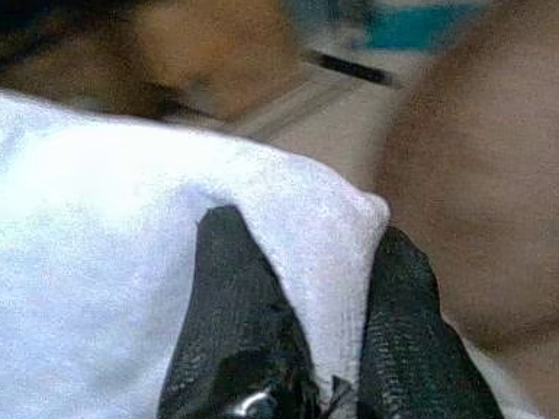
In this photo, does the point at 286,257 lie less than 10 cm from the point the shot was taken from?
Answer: yes
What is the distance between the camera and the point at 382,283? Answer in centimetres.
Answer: 6.9 cm
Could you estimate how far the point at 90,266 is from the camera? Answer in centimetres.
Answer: 10.3 cm
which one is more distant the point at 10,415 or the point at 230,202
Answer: the point at 10,415
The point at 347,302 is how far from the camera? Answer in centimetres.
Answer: 6.5 cm
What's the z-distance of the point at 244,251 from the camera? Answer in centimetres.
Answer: 7.0 cm
